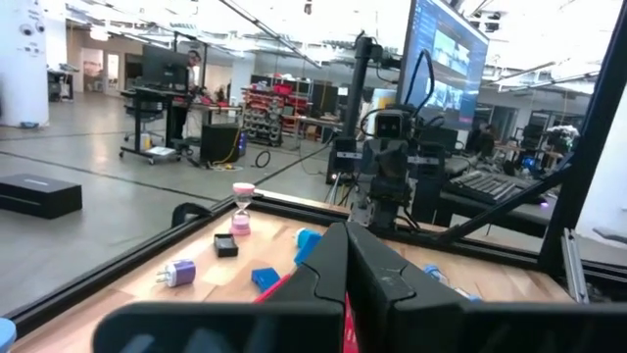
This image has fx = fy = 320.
As the crow flies, the surface at (541, 204) to the surface at (74, 41) is 6.94 metres.
The distance between the lens and the surface at (541, 204) is 1.02 metres.
The surface at (334, 64) lies at roughly 5.17 metres from the camera.
As the crow flies, the surface at (250, 230) to the surface at (327, 19) is 5.03 metres.
The additional distance from the camera to the surface at (330, 107), beyond the surface at (250, 230), is 4.66 metres.
